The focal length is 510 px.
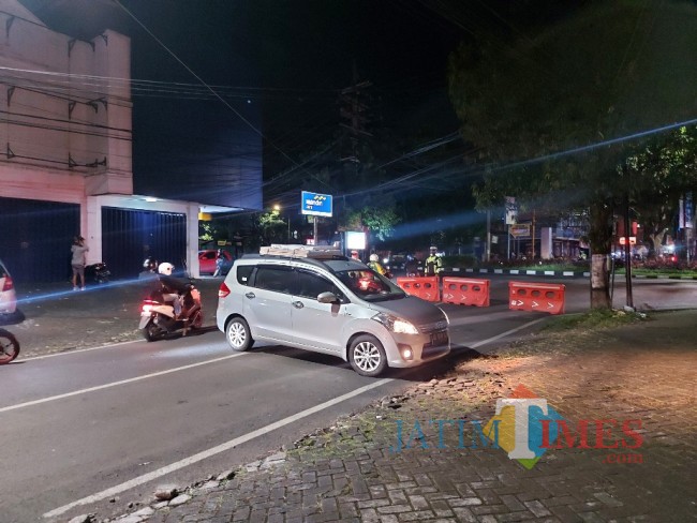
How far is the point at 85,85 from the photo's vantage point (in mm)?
18844

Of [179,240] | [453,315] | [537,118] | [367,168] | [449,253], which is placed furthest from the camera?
[449,253]

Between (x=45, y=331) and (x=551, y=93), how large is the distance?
472 inches

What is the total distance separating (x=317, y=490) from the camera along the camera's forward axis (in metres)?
3.72

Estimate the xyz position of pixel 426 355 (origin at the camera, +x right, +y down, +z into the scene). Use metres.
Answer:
(1.10, 1.33, 7.16)

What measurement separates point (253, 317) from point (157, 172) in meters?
14.5

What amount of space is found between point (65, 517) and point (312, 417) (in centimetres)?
259

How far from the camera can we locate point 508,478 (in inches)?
150

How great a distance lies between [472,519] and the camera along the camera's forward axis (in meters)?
3.26

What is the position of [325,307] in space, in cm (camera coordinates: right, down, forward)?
(-35, 69, 767)

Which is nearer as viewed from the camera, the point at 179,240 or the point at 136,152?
the point at 136,152

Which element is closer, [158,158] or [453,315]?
[453,315]

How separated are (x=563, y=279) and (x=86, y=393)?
1094 inches

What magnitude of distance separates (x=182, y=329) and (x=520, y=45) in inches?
359

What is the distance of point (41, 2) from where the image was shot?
18.1m

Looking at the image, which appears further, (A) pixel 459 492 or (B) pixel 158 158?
(B) pixel 158 158

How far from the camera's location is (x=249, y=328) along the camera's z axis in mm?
8742

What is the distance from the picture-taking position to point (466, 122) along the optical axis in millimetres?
11875

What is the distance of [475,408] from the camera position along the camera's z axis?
552 cm

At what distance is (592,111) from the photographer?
10.0m

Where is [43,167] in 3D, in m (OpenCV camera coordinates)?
(-10.95, -3.37, 18.16)

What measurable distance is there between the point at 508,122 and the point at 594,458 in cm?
841

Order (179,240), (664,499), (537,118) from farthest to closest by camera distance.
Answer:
(179,240) → (537,118) → (664,499)
